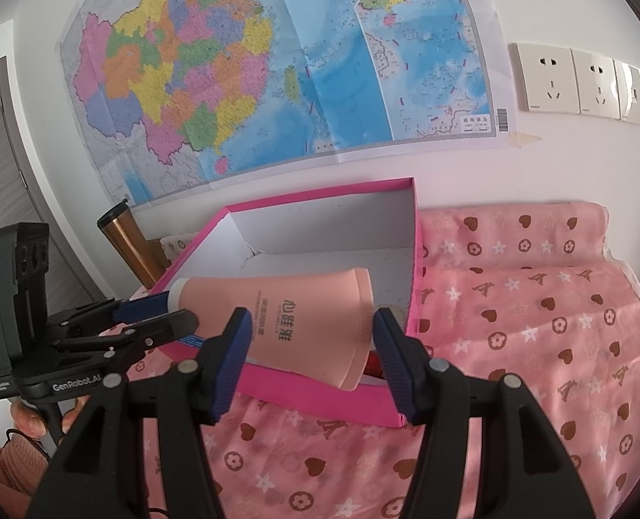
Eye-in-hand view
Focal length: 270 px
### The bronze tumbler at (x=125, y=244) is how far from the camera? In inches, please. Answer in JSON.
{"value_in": 17.6}

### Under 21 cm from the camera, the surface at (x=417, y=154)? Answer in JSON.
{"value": false}

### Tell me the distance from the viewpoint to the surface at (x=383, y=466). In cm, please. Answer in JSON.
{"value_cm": 16.5}

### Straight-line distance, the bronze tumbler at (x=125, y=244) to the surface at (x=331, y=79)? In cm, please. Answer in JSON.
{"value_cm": 49.0}

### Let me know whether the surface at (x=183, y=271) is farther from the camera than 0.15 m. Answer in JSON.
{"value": true}

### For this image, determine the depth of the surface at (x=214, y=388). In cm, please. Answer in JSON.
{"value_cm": 6.9}

